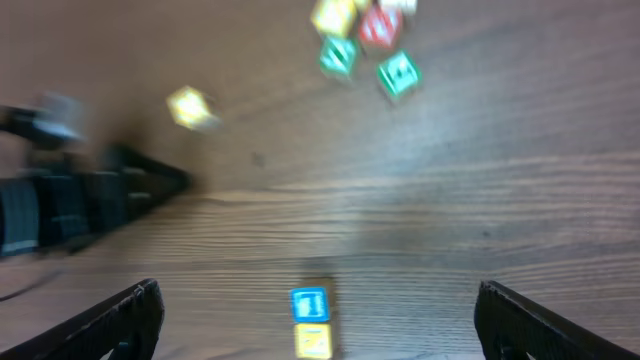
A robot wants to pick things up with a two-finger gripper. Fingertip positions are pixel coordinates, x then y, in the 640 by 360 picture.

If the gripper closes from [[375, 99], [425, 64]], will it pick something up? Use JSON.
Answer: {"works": true}

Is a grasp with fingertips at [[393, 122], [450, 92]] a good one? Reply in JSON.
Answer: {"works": false, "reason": "misses"}

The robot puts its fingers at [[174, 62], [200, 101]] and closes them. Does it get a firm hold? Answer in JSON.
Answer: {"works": false, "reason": "finger_hits_object"}

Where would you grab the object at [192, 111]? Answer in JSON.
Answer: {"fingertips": [[177, 132], [233, 96]]}

